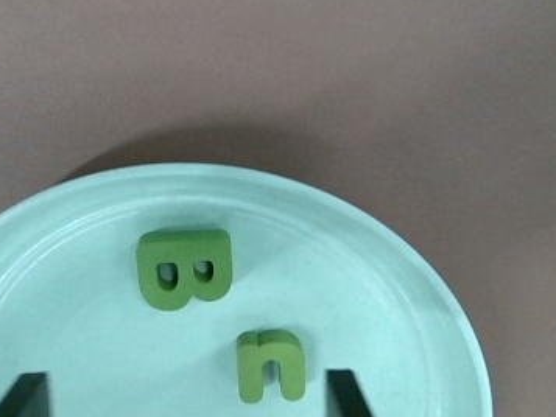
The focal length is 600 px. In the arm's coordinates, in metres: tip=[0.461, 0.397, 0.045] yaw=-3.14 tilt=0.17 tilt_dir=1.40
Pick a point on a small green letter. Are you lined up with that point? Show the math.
Small green letter: pixel (274, 346)
Where the gripper would land: (198, 306)
Error right in the picture ≈ 0.026 m
Error up in the picture ≈ -0.012 m
Picture right, in the arm's axes = (cos(yaw), sin(yaw)) = (cos(-3.14), sin(-3.14)) = (-1.000, -0.002)
Picture up, in the arm's axes = (-sin(yaw), cos(yaw)) = (0.002, -1.000)
Move = error right × picture right + error up × picture up = 0.026 × (-1.000, -0.002) + (-0.012) × (0.002, -1.000) = (-0.026, 0.012) m
Goal = tip + move = (0.461, 0.397) + (-0.026, 0.012) = (0.435, 0.409) m
Distance to move = √((-0.026)² + 0.012²) = 0.029 m
Lined up (within 0.02 m)? 0.029 ≥ 0.02, so no
